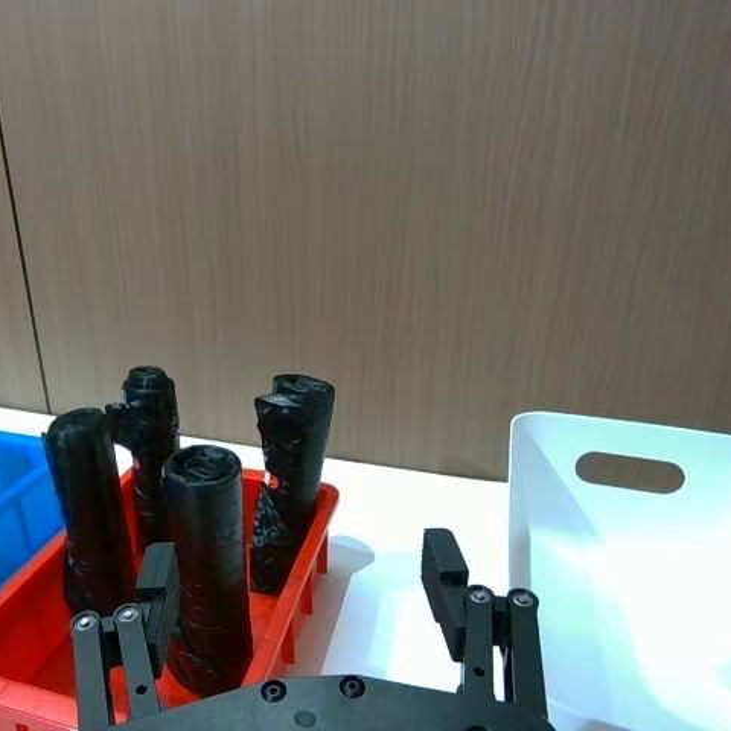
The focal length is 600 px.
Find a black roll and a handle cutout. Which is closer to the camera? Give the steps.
Black roll: pixel (98, 577), depth ≈ 39.6 cm
Handle cutout: pixel (599, 468), depth ≈ 57.4 cm
Comparison: 39.6 < 57.4
Closer to the camera: black roll
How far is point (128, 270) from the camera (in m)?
0.662
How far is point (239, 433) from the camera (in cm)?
69.2
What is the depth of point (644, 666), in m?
0.398
